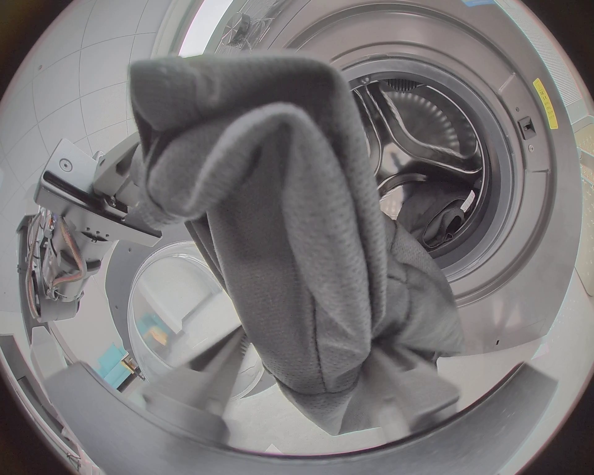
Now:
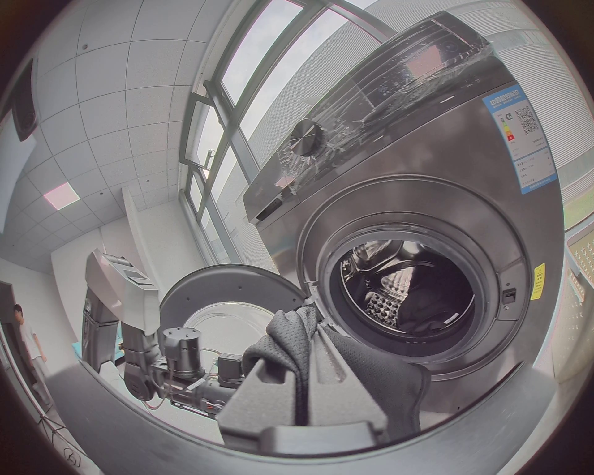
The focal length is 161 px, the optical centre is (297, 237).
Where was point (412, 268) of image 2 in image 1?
[400, 187]
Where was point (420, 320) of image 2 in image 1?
[426, 223]
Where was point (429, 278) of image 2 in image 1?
[422, 186]
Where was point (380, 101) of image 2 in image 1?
out of view
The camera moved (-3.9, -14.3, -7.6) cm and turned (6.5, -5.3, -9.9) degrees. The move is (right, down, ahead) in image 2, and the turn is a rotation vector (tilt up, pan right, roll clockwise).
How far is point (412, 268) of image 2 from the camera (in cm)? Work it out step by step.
Match in image 1: (400, 187)
Lens distortion: too large to triangulate
Depth ≈ 45.6 cm
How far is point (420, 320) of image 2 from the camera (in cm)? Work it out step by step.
Match in image 1: (426, 223)
Lens distortion: too large to triangulate
Depth ≈ 27.4 cm
